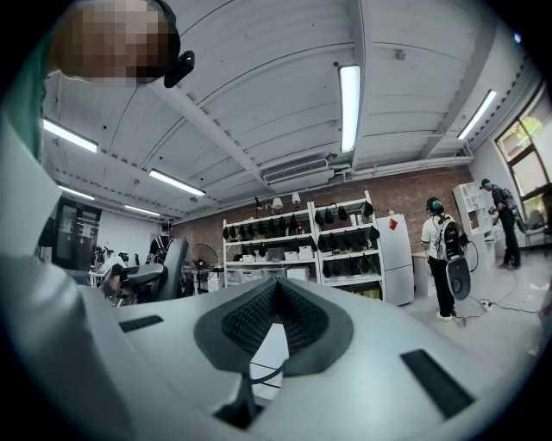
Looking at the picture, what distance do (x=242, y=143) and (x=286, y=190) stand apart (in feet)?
5.123

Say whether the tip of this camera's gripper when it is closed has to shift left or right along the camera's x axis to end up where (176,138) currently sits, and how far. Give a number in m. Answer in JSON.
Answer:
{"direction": "left", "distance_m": 1.633}

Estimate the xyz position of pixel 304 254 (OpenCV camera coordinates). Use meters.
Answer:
(0.458, 0.667, 2.181)

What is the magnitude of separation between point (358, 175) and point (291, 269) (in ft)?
7.842

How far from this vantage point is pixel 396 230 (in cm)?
172.5

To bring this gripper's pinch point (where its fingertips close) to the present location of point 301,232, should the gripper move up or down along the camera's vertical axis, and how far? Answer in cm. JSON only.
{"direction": "down", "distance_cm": 25.9}

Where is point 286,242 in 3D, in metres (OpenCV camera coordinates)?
(0.201, 0.580, 2.820)

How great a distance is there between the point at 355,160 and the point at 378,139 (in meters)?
0.611

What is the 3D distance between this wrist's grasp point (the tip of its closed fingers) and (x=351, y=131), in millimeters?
1955

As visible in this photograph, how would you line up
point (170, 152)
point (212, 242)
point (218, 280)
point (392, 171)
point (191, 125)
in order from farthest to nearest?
point (212, 242) > point (218, 280) > point (392, 171) > point (170, 152) > point (191, 125)

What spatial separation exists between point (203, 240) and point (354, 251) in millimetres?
4490

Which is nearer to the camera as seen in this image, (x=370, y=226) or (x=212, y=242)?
(x=370, y=226)

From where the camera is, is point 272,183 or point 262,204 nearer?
point 272,183

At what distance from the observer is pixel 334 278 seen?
200.3cm

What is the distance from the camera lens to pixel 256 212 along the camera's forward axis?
3.275 meters

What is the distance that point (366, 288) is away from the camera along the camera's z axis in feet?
6.430

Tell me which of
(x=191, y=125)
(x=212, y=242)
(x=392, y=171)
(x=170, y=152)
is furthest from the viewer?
(x=212, y=242)

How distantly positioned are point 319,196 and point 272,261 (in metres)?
1.838

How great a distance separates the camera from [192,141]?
177.1 centimetres

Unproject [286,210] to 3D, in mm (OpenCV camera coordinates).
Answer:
(235, -142, 3313)

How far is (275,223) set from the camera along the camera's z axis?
2673mm

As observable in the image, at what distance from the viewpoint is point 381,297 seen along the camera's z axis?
5.359 ft

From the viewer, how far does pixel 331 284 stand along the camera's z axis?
1913 mm

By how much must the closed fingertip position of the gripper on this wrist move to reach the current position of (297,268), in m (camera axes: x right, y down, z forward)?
(0.385, 0.918, 2.198)

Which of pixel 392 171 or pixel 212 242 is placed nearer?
pixel 392 171

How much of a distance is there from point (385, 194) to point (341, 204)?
4.538ft

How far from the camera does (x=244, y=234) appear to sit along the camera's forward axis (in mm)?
2789
